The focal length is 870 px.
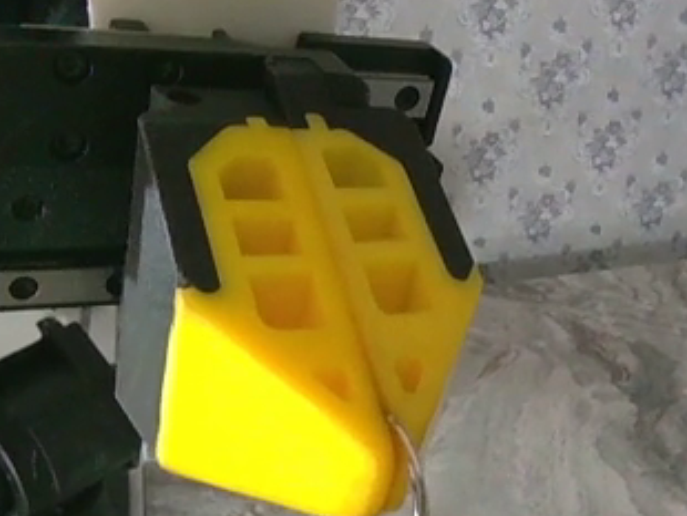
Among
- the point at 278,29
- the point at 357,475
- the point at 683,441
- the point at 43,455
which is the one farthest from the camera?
the point at 683,441

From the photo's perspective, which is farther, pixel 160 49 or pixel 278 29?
pixel 278 29

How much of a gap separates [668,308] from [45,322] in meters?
0.51

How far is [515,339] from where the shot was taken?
2.228 ft

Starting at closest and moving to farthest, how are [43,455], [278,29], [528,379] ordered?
[278,29]
[43,455]
[528,379]

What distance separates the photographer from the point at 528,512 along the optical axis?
20.17 inches

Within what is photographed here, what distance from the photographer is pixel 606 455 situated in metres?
0.56

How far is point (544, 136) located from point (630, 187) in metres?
0.11

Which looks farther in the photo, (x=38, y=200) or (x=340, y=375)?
(x=38, y=200)

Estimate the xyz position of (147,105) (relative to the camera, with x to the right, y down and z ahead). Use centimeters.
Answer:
(-3.6, -2.8, 16.0)

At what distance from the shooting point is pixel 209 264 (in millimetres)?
125

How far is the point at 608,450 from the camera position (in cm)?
56.0

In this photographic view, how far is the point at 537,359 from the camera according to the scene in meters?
0.65

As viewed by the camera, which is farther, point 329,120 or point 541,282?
point 541,282

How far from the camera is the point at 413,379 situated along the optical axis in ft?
0.41

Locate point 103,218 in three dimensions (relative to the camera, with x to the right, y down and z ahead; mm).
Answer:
(-48, -8, 171)

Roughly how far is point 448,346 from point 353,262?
0.064 ft

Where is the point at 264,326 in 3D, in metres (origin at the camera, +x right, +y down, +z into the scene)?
(-0.011, 0.010, 0.122)

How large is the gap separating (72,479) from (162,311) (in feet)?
0.97

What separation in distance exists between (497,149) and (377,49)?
1.944ft

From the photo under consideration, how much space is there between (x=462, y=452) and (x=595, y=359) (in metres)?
0.15

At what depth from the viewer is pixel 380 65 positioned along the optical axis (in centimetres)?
19.0

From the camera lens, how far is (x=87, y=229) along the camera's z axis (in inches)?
6.74
